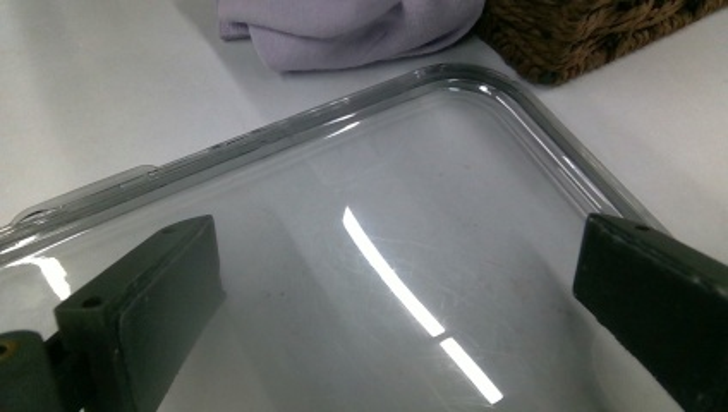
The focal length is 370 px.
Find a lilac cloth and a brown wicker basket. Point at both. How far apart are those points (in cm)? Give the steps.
Lilac cloth: at (311, 35), depth ≈ 12.7 cm
Brown wicker basket: at (557, 38), depth ≈ 11.9 cm
Difference in the image plane ≈ 8.0 cm
Depth difference = 12.7 - 11.9 = 0.8 cm
Total distance = √(difference in the image plane² + depth difference²) = √(8.0² + 0.8²) = 8.0 cm
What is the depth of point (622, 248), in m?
0.071
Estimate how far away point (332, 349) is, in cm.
9.5
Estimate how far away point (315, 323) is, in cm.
9.9
